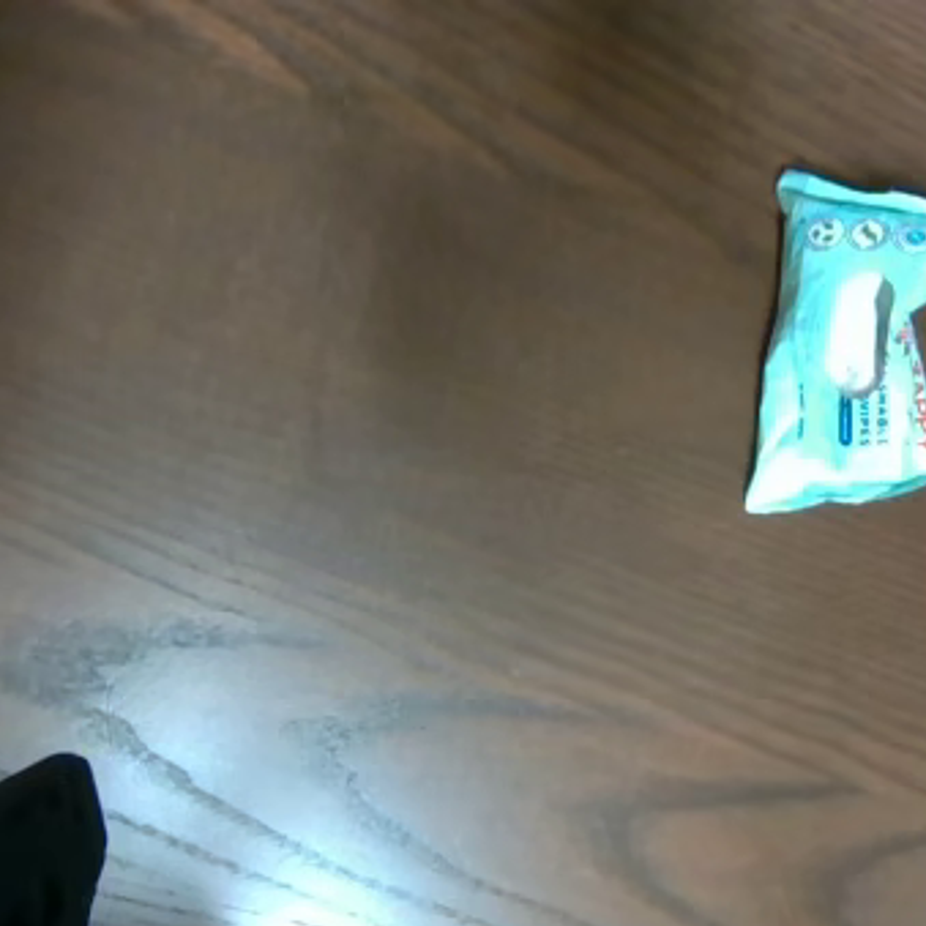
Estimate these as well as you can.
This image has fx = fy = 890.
What's the approach distance from the fingertips to the teal packet @ (886, 247) in centimetres?
Still 27.4 centimetres.

How much left-right adjustment before the fingers are lined up with the teal packet @ (886, 247) in centimetres?
Close to 13.8 centimetres right.

I'm the arm. In my wrist camera, how far is the teal packet @ (886, 247) above or below where I'm pointing in centimetres?
Moving 0.8 centimetres up aligns it.

